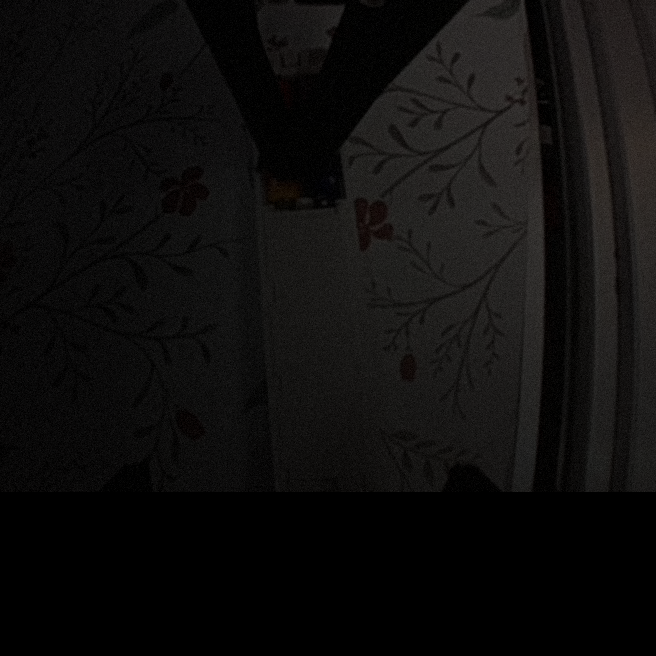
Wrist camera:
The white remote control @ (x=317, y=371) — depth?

The depth is 14.0 centimeters.

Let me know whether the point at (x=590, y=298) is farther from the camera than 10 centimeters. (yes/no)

Yes

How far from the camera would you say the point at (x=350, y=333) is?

Estimated at 14.4 centimeters.

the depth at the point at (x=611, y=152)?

Roughly 19.4 centimeters.

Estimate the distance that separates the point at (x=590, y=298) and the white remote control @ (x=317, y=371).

The distance is about 10.1 centimeters.

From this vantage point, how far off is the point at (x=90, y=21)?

Approximately 20.2 centimeters.

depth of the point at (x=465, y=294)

It's roughly 17.3 centimeters from the lens.

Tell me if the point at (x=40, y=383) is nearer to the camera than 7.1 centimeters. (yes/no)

No

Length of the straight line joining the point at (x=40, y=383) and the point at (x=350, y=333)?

Approximately 10.5 centimeters.

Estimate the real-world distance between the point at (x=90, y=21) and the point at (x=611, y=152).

Looks like 22.4 centimeters.

